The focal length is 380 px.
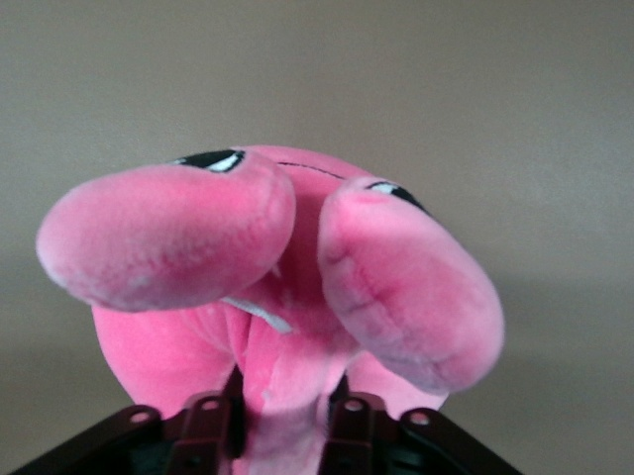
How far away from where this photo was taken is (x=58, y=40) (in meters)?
0.247

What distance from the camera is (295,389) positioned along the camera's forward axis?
0.128 metres

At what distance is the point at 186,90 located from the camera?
0.248 meters

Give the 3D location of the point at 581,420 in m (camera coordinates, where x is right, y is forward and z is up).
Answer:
(0.175, 0.254, -0.121)

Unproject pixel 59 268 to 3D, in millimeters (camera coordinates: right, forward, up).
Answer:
(-59, 87, -7)

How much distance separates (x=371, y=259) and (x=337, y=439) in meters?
0.048

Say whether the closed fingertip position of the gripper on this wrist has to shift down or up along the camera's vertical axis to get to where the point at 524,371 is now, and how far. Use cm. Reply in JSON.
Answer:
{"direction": "down", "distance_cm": 2.9}

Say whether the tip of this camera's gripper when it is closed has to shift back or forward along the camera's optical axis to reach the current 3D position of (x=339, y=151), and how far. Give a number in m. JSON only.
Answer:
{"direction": "forward", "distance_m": 0.085}

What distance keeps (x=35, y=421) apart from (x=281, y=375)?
0.234m

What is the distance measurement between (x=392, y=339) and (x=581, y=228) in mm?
214

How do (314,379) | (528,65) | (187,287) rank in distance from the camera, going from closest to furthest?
(187,287)
(314,379)
(528,65)

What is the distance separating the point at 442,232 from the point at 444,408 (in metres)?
0.183

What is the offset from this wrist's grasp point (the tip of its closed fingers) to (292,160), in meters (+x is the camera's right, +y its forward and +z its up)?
(-0.005, 0.070, 0.107)

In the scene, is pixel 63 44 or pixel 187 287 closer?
pixel 187 287

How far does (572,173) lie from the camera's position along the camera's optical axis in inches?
9.76

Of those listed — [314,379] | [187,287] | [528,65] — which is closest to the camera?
[187,287]

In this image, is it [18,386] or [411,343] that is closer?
[411,343]

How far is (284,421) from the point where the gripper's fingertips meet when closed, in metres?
0.036

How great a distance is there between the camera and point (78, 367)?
256 millimetres

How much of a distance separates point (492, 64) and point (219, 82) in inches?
6.99

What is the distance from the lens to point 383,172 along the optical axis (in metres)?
0.249

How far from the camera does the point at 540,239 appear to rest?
25.0cm

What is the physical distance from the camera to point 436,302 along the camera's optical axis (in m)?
0.101

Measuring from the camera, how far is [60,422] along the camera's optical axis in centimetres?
25.7

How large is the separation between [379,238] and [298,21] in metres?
0.199

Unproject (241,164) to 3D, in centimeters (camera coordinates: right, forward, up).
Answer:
(-2.3, 11.4, 2.2)

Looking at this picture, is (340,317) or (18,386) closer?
(340,317)
